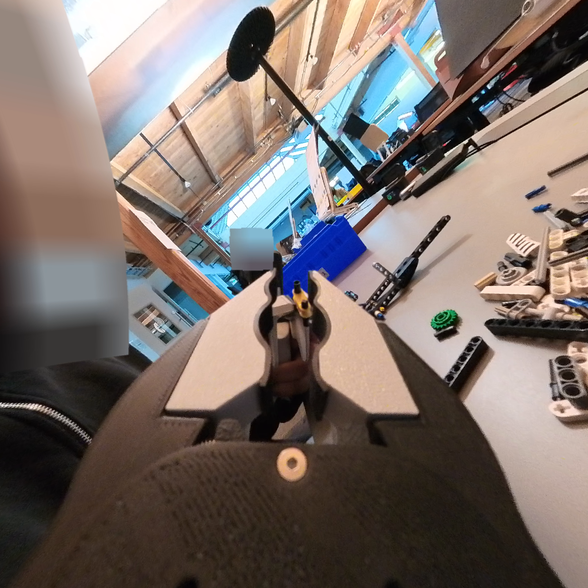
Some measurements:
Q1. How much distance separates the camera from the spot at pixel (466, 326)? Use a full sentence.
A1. Looking through the camera, the spot at pixel (466, 326) is about 7.4 inches away.

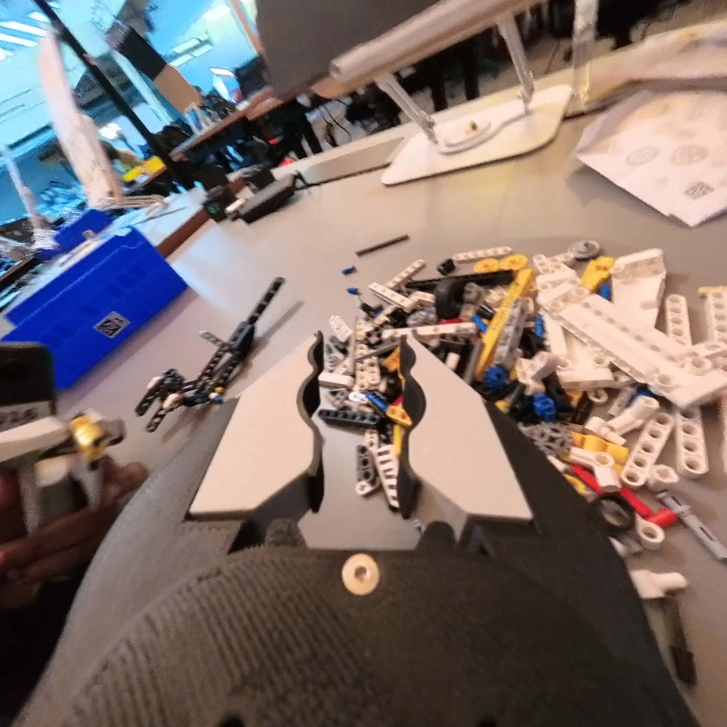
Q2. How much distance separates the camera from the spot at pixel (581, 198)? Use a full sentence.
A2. Looking through the camera, the spot at pixel (581, 198) is about 10.4 inches away.

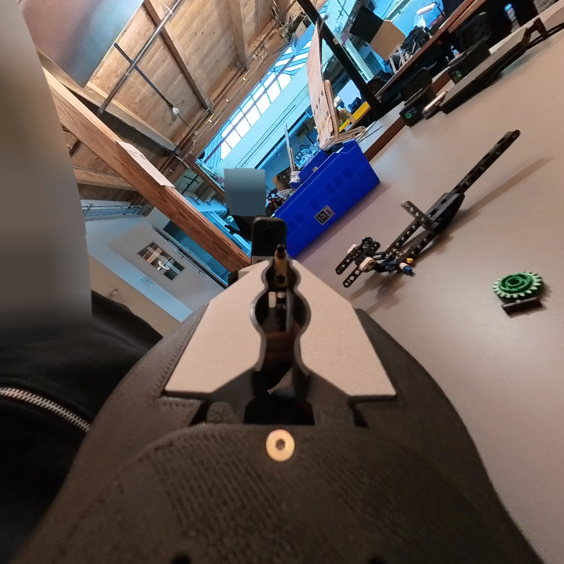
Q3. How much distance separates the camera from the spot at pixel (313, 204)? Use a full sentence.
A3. Looking through the camera, the spot at pixel (313, 204) is about 21.1 inches away.

